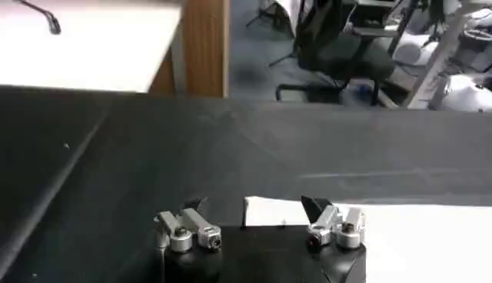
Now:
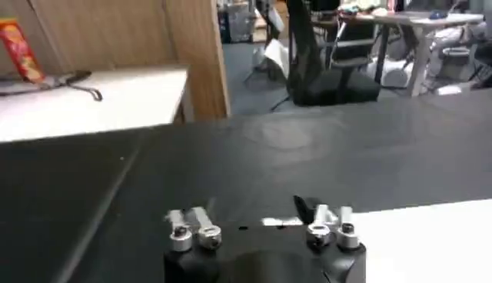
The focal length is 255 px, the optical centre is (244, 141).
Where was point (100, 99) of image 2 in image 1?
[57, 31]
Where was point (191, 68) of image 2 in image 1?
[187, 3]
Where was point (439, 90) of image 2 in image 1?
[451, 78]
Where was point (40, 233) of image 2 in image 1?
out of view
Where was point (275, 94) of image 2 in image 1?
[278, 48]
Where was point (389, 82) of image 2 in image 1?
[400, 56]
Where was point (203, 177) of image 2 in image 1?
[179, 203]
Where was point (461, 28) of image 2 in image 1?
out of view
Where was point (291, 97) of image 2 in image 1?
[297, 57]
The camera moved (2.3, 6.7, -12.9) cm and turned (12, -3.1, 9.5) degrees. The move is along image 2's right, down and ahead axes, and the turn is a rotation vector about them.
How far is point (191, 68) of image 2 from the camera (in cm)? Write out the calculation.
Match in image 1: (187, 3)
Lens distortion: small
With the camera's turn undone = (187, 3) rotated by (-12, 3.1, -9.5) degrees = (189, 76)
Shift in y = 76 - 68 = 8 px, too small to triangulate
Estimated depth: about 108.8 cm
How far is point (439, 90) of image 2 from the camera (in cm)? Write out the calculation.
Match in image 1: (451, 78)
Lens distortion: small
With the camera's turn undone = (451, 78) rotated by (-12, 3.1, -9.5) degrees = (456, 97)
Shift in x = 456 - 439 = 17 px
Pixels from centre = 456 - 244 = 212 px
Depth = (focal length * move right - pixels from centre * move ahead) / shift = (255 * 2.3 - 212 * (-12.9)) / 17 = (586.5 - (-2734.8)) / 17 = 3321.3 / 17 = 195.4 cm
